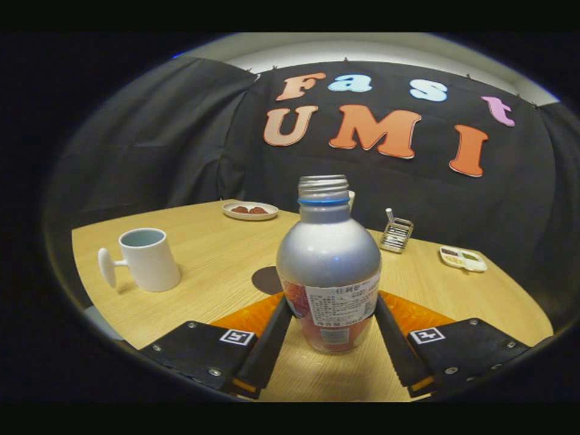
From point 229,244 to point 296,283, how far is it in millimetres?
427

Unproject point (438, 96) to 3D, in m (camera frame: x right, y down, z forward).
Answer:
(0.669, -0.707, 0.569)

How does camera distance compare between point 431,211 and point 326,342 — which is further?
point 431,211

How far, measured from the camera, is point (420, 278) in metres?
0.38

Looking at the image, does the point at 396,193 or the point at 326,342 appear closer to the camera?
the point at 326,342

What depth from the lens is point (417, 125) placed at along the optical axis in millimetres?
682

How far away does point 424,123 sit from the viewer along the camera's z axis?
661mm

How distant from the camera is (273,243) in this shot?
1.728 ft

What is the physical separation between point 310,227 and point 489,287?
0.58 meters

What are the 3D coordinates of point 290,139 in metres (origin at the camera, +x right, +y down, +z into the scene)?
(-0.014, -0.493, 1.026)

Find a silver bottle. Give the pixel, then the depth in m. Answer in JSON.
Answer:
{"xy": [328, 266], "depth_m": 0.095}

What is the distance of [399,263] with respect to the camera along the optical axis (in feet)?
1.49

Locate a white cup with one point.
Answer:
(147, 260)

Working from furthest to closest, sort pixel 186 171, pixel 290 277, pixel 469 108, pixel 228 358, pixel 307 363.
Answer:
1. pixel 186 171
2. pixel 469 108
3. pixel 307 363
4. pixel 290 277
5. pixel 228 358

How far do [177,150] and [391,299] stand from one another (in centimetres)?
119.2

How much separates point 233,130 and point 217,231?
0.95 m

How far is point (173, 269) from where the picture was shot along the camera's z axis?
286mm

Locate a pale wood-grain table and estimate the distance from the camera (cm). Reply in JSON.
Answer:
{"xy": [212, 266], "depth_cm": 37.2}

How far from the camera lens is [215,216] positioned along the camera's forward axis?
2.449 feet

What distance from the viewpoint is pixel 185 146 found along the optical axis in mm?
955
